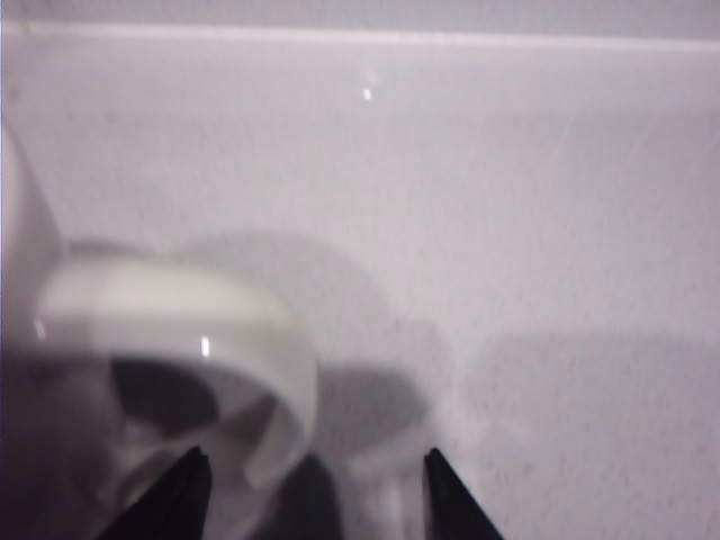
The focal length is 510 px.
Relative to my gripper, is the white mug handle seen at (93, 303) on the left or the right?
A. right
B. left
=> B.
